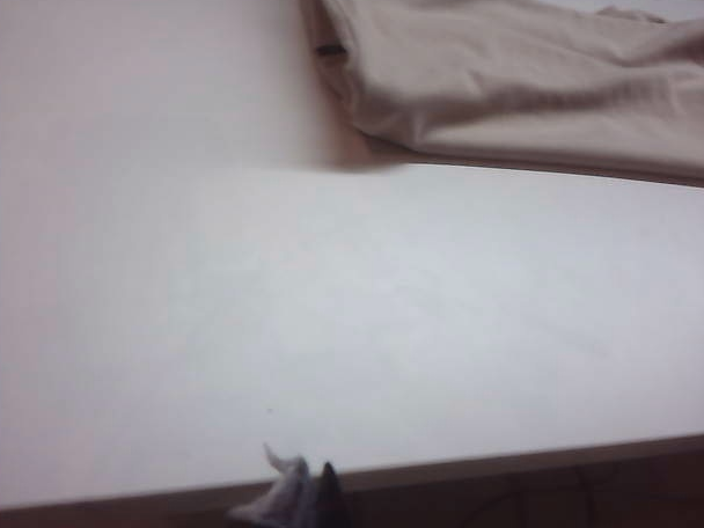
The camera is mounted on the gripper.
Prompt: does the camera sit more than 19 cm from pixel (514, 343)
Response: yes

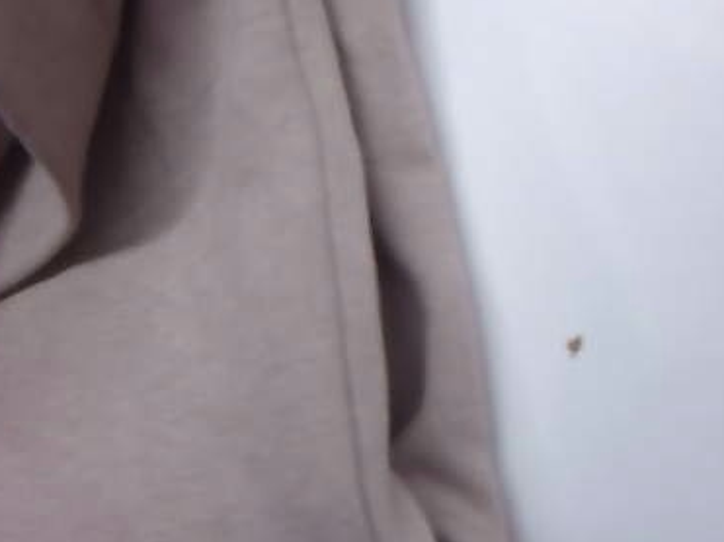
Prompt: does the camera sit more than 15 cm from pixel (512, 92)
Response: no

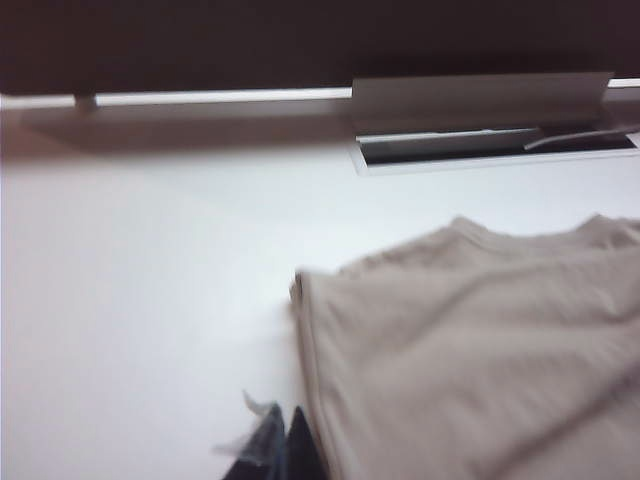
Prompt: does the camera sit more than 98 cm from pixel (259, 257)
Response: no

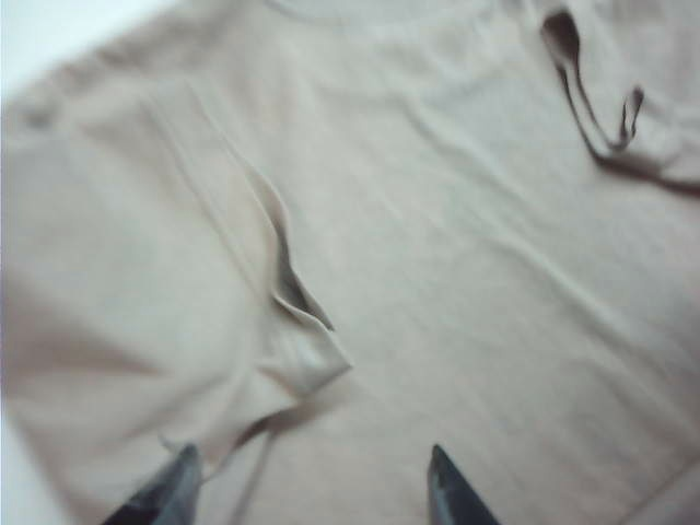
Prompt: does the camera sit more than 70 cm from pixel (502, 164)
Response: no

